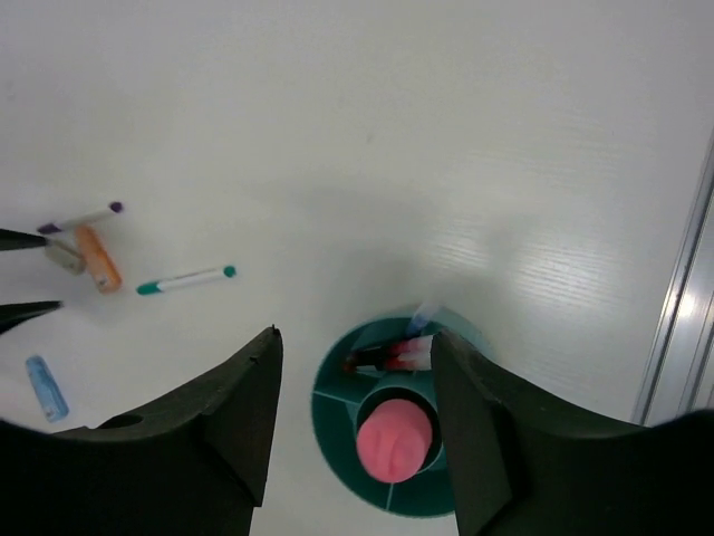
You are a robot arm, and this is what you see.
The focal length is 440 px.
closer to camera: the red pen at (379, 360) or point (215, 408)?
point (215, 408)
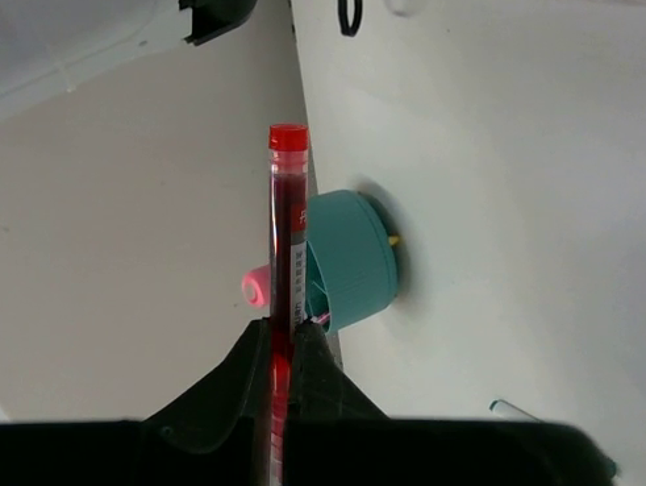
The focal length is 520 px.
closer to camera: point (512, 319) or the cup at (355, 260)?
point (512, 319)
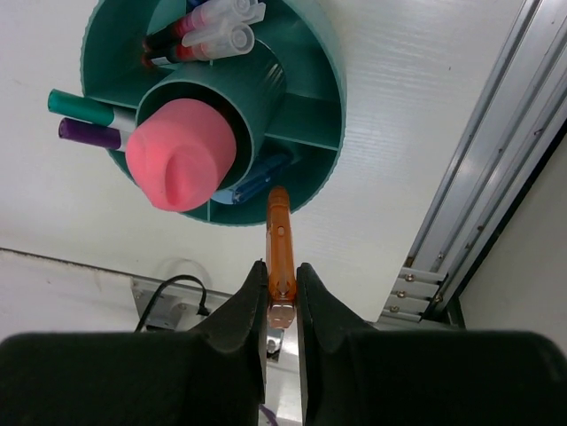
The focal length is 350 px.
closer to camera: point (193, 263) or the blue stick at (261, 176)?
the blue stick at (261, 176)
